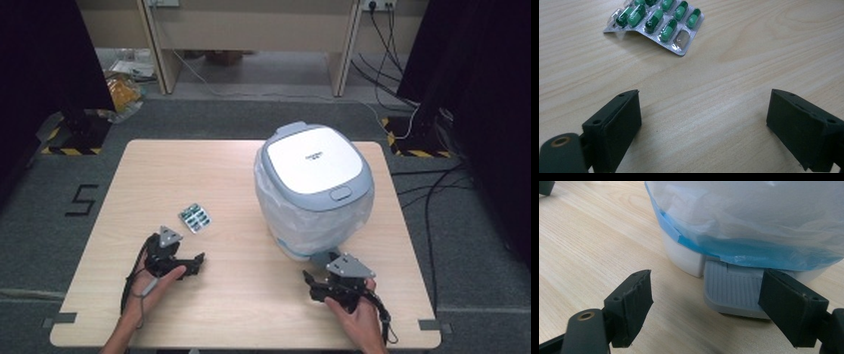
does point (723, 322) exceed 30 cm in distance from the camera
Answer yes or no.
no
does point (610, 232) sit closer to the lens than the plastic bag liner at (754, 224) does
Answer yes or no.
no
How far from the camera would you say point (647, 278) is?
about 8.5 cm
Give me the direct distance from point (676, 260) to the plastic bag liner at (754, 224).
about 7.9 cm
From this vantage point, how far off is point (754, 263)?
about 9.5 cm
